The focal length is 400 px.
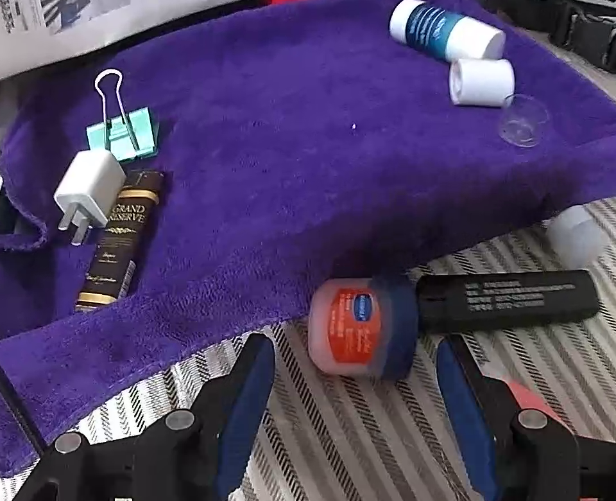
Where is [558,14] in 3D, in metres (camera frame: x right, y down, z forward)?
(0.215, -0.211, 0.249)

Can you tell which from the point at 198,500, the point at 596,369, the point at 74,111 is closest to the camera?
the point at 198,500

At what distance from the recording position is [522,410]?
0.072 m

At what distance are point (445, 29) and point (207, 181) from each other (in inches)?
6.87

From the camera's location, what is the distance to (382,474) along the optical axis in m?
0.112

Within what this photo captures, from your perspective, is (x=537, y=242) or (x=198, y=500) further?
(x=537, y=242)

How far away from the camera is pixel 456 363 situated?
0.095 m

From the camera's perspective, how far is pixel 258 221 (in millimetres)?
170

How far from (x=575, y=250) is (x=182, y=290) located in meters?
0.149

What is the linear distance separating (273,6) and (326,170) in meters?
0.149

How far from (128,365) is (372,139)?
0.503ft

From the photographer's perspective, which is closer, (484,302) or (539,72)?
(484,302)

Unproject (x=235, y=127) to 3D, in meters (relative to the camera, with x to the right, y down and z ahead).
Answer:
(-0.042, -0.068, 0.209)

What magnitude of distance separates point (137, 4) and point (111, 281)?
0.611 ft

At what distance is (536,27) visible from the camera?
28.1 cm

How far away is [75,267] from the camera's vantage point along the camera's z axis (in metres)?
0.167

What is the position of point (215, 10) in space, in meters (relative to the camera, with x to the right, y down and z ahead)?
(-0.070, -0.167, 0.236)

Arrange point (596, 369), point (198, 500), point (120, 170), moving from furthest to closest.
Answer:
point (120, 170)
point (596, 369)
point (198, 500)

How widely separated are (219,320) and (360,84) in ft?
0.549

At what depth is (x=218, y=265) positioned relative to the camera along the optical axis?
0.120 meters

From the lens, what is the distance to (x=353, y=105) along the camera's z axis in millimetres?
212

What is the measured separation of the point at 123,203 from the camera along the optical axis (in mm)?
171

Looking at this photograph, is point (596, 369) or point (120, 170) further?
point (120, 170)
